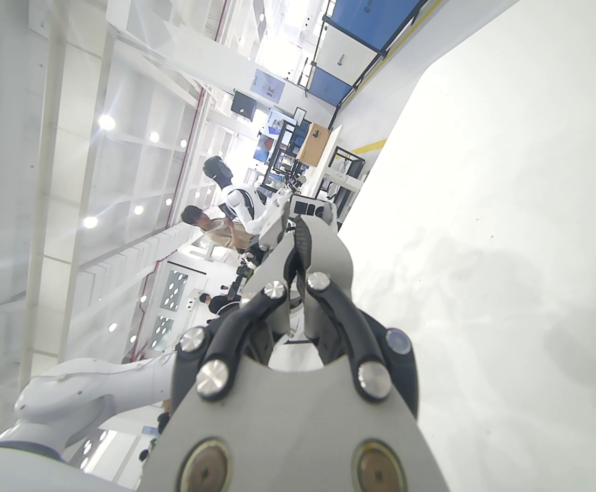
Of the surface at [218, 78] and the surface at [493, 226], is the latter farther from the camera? Nope
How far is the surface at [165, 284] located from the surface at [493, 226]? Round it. 21ft
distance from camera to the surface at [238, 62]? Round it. 12ft
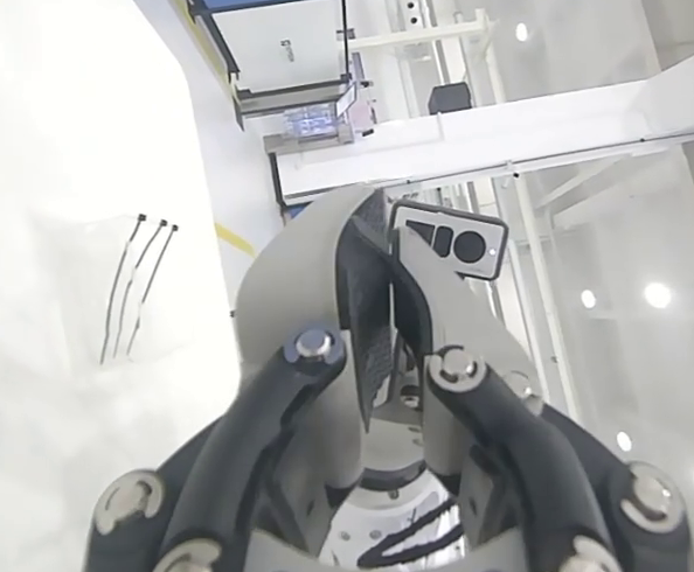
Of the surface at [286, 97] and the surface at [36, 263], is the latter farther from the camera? Nope
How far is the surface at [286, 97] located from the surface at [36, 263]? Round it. 14ft
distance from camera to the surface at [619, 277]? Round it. 14ft
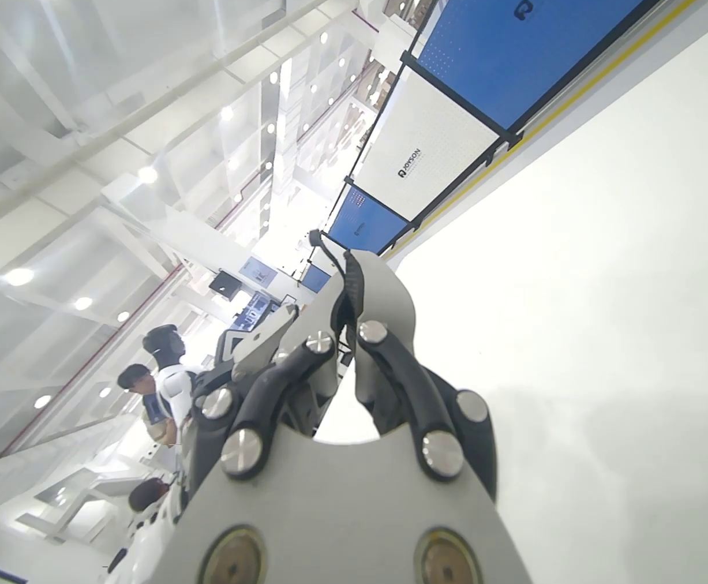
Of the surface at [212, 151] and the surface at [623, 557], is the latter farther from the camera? Nope
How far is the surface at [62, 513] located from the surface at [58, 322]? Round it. 11ft
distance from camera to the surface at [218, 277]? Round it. 16ft
